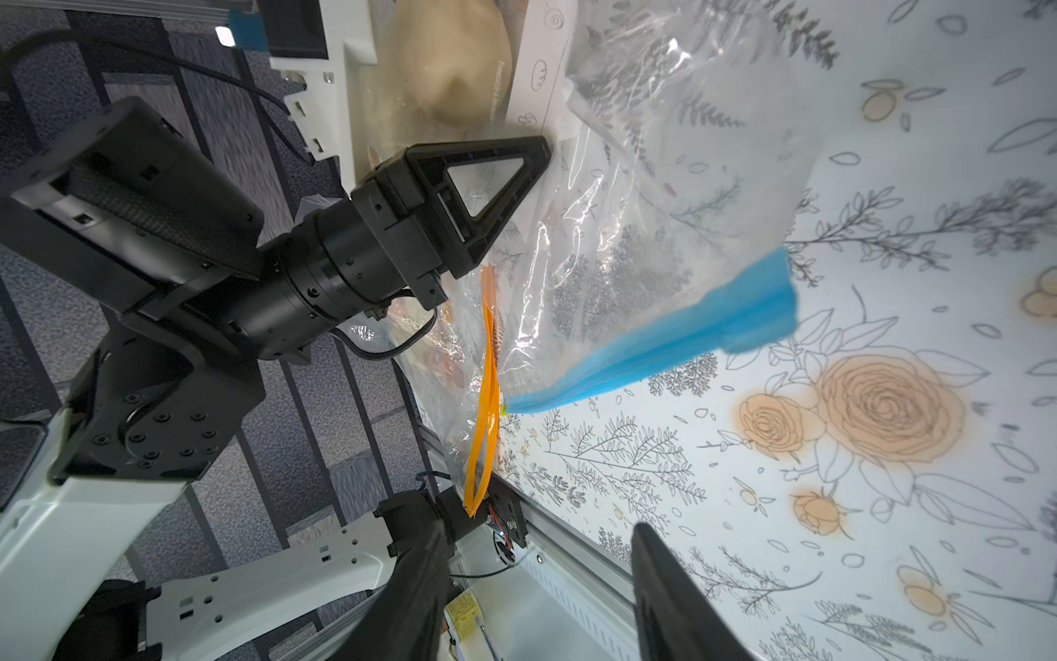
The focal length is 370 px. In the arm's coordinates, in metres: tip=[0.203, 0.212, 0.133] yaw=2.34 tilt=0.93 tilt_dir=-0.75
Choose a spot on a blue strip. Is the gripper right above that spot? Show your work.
Blue strip: at (746, 313)
Going straight down, the gripper lands at: (768, 371)
Error right in the picture ≈ -0.014 m
Error up in the picture ≈ 0.021 m
Picture right, in the arm's axes = (cos(yaw), sin(yaw)) = (cos(2.34), sin(2.34)) = (-0.696, 0.718)
Picture up, in the arm's axes = (-sin(yaw), cos(yaw)) = (-0.718, -0.696)
Move = error right · picture right + error up · picture up = -0.014 · (-0.696, 0.718) + 0.021 · (-0.718, -0.696) = (-0.005, -0.025) m
Target = tip + move = (0.203, 0.212) + (-0.005, -0.025) = (0.198, 0.187) m
Distance to move = √((-0.005)² + (-0.025)²) = 0.025 m
Lined up (within 0.02 m)? 0.025 ≥ 0.02, so no
